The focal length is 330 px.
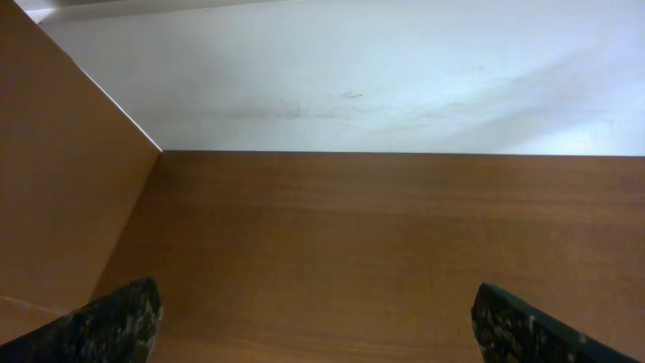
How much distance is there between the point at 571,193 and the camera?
2.028ft

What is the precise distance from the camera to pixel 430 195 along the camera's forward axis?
0.67 metres

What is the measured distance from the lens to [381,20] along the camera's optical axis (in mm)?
472

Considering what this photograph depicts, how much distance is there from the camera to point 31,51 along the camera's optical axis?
21.57 inches

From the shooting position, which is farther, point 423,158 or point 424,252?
point 423,158

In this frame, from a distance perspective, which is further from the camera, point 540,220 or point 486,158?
point 486,158

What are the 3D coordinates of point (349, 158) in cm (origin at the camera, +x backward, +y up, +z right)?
(-75.1, 5.4, 5.8)

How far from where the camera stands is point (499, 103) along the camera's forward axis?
572mm

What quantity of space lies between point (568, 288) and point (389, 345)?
1.014 ft

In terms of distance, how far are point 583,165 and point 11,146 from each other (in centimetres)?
102.7

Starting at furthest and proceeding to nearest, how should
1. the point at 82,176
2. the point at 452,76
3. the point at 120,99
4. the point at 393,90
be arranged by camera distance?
the point at 120,99
the point at 82,176
the point at 393,90
the point at 452,76

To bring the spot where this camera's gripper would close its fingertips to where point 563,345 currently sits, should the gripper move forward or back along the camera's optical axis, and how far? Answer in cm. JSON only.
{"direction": "back", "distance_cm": 3.0}

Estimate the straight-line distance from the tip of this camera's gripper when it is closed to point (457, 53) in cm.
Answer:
51.2

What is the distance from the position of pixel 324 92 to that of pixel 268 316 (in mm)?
421

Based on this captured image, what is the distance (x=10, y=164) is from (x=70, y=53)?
0.23 meters

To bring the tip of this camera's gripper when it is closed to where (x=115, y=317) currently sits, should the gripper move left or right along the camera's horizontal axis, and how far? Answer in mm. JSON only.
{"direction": "left", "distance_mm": 47}

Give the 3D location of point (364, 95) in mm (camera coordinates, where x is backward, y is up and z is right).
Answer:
(-603, 161, 74)

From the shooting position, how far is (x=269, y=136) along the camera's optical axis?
2.460 ft

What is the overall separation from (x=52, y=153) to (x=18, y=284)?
0.23 m

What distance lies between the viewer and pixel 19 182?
1.756 feet

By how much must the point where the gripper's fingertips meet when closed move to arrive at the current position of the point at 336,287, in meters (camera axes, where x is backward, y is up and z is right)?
(-0.501, -0.158, 0.023)

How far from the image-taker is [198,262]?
0.67 metres

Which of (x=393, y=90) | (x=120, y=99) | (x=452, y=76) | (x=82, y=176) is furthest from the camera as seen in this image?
(x=120, y=99)

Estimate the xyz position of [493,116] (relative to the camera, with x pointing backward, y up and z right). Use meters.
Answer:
(-0.603, 0.122, 0.314)

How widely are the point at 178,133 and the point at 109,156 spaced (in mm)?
156

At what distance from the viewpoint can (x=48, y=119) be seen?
57.7cm

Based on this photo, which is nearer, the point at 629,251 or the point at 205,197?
the point at 629,251
